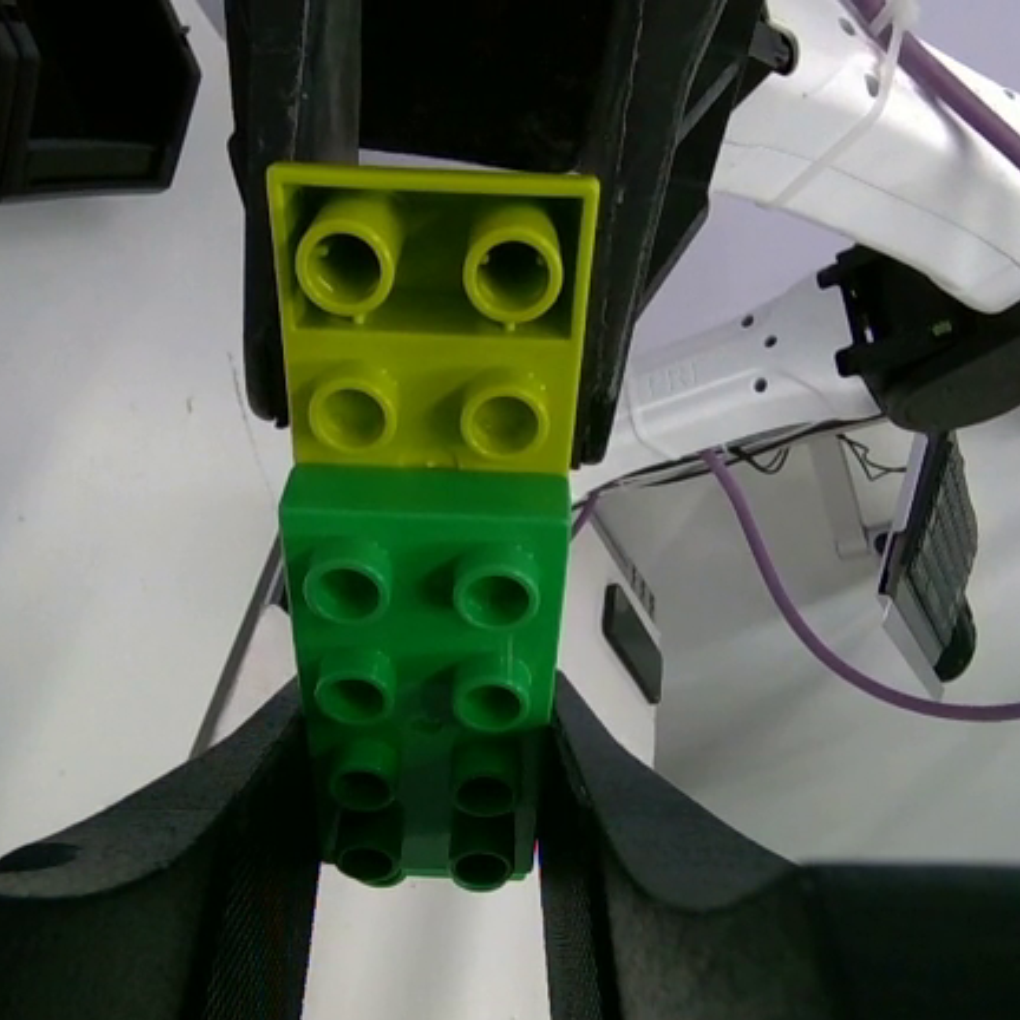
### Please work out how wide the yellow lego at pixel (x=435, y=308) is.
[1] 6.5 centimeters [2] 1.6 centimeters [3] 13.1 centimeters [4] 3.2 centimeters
4

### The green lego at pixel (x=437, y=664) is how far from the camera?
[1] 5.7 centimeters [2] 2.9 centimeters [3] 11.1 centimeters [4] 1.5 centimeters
3

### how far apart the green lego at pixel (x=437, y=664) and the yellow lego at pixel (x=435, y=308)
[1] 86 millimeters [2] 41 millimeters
2

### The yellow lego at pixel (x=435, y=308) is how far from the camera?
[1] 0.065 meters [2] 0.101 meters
2

